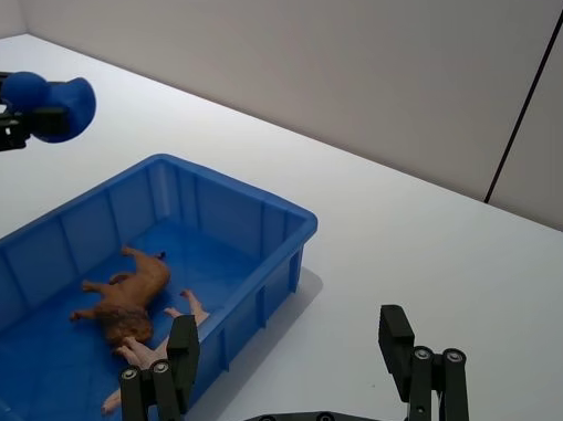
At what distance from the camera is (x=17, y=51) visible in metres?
0.84

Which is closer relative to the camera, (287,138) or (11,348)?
(11,348)

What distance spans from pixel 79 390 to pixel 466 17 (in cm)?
47.5

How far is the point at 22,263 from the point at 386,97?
41.9 centimetres

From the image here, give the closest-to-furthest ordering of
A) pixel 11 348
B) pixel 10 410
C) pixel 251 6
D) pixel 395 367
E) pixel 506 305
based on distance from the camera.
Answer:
pixel 395 367, pixel 10 410, pixel 11 348, pixel 506 305, pixel 251 6

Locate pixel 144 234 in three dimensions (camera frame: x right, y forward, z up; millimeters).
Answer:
(-134, 423, -24)

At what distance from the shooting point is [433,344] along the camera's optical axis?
34.0 centimetres

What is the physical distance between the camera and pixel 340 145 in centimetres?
59.6

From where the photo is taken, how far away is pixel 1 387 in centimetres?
29.3

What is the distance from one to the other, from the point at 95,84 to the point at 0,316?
50.7cm

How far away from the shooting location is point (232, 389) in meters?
0.30

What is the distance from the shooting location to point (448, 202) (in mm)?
500

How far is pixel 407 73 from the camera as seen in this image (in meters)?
0.50

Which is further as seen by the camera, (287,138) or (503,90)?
(287,138)

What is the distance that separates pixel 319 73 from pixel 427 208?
0.22m

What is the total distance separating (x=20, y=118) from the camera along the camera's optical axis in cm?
26.2

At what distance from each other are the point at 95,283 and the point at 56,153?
0.28 meters

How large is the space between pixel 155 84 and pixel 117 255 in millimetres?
427

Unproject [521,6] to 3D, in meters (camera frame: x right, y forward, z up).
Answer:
(0.223, 0.406, 0.190)

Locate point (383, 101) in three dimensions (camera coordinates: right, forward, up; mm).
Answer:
(123, 530, 133)

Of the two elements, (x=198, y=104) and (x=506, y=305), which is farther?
(x=198, y=104)

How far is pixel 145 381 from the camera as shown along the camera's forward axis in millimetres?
142

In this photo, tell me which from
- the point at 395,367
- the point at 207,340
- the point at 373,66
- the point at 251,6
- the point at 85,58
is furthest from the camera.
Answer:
the point at 85,58
